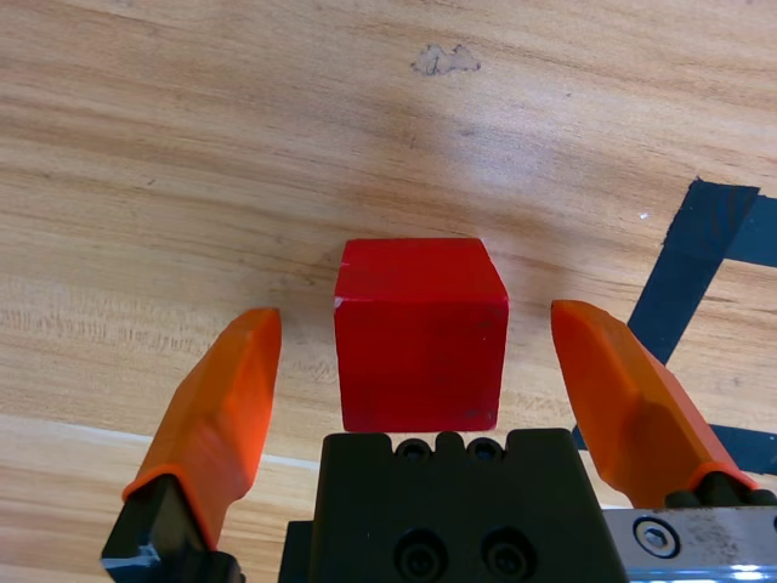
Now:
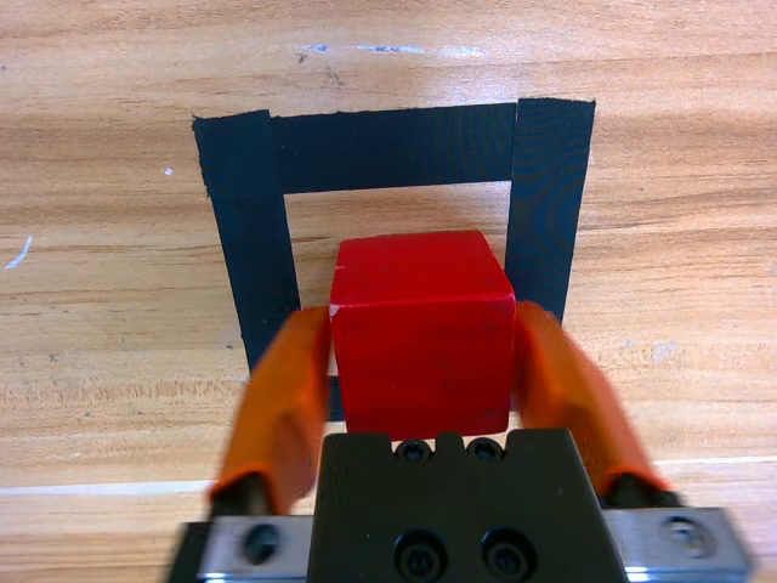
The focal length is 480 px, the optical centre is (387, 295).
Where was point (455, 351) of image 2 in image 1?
moved
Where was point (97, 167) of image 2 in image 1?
[586, 195]
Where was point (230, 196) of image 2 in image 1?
[679, 248]
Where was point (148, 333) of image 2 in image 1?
[526, 346]
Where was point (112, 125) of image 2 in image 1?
[623, 165]
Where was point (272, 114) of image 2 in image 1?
[759, 192]
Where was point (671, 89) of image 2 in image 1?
out of view
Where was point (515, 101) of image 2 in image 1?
out of view
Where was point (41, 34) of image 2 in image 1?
[619, 78]
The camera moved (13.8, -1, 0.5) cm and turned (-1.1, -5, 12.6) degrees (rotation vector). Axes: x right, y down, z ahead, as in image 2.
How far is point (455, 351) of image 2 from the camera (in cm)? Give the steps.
In image 1: it moved, so can't triangulate
Depth ≈ 11.0 cm
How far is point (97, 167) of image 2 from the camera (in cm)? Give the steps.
In image 1: (586, 195)
Lens distortion: small
Without the rotation = (586, 195) rotated by (1.1, 5, -12.6) degrees = (609, 134)
Parallax in x = 609 − 97 = 512 px
Pixels from centre = 609 − 387 = 222 px
Depth = (focal length × move right − pixels from centre × move ahead) / parallax = (480 × 13.8 − 222 × 0.5) / 512 = (6624 − 111) / 512 = 6513 / 512 = 12.7 cm
